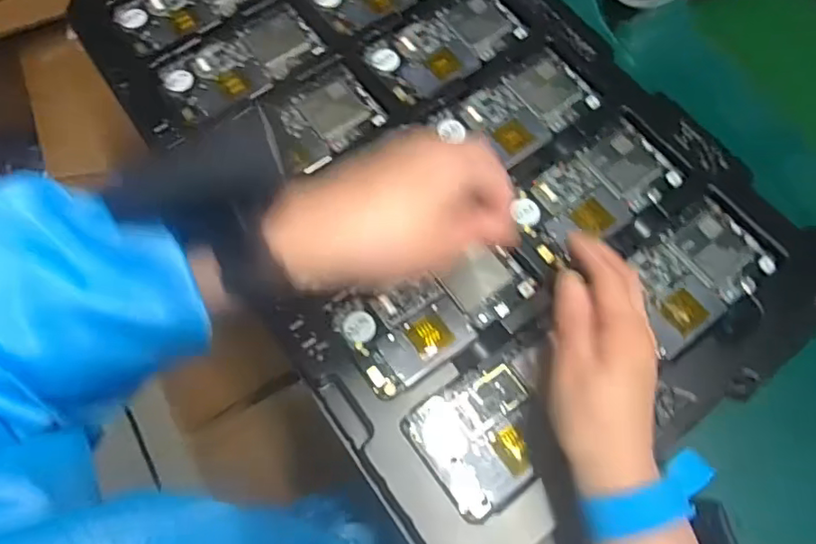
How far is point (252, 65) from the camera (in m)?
0.464
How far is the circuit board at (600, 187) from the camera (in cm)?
41.4
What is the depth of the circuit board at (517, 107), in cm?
44.8
